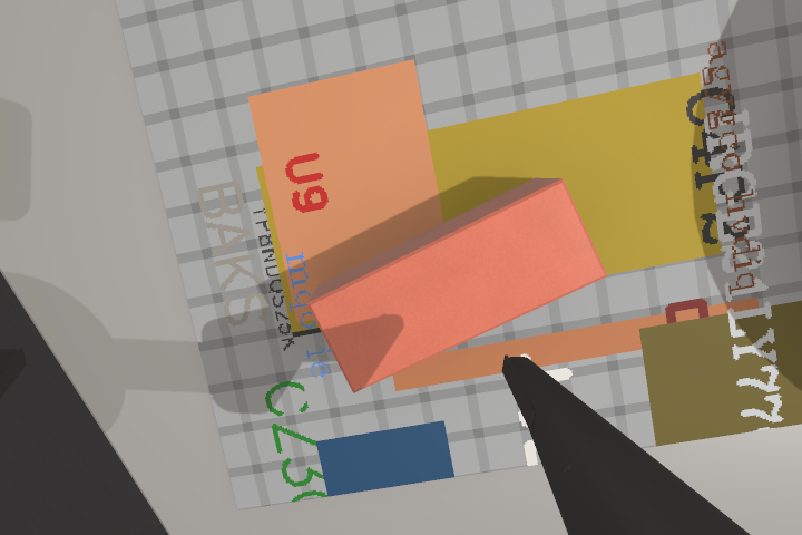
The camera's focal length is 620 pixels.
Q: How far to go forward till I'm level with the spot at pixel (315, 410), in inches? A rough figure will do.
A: 3 inches forward.
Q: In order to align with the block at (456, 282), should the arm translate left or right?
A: Should be right.
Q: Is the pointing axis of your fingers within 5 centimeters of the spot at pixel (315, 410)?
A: No
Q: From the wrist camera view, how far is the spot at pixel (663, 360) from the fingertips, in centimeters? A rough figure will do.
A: Estimated at 15 centimeters.
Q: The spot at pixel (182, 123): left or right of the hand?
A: Left!
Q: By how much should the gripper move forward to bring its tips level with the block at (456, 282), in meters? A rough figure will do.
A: Still 0.04 meters.
